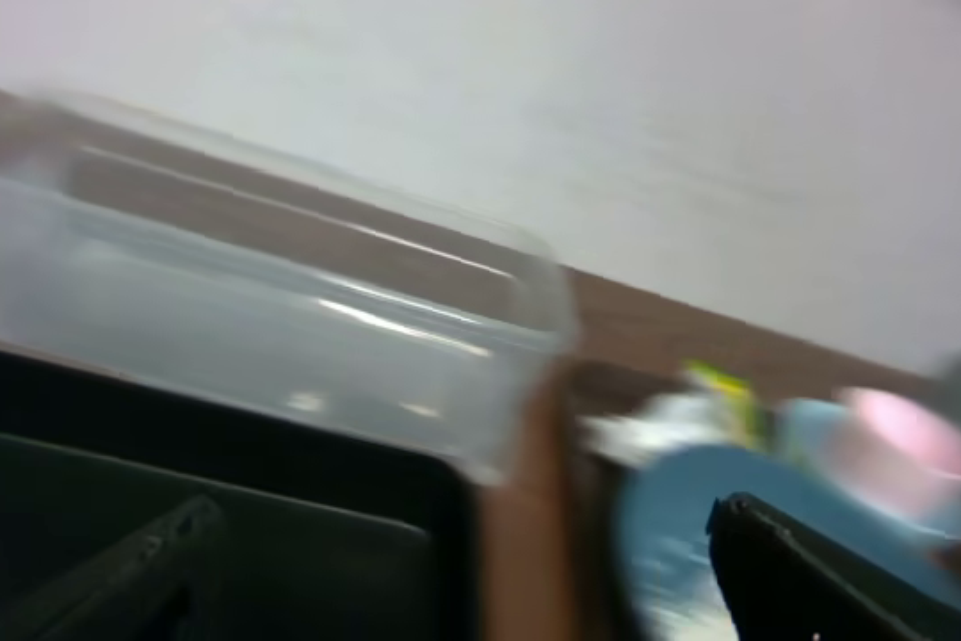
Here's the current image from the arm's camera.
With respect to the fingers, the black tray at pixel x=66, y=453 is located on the left.
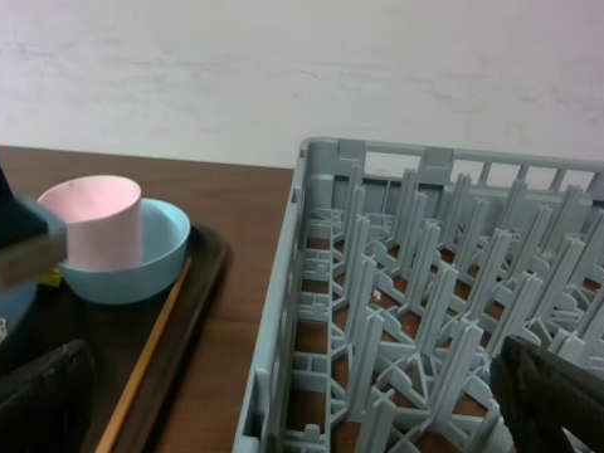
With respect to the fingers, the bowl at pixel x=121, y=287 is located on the left.
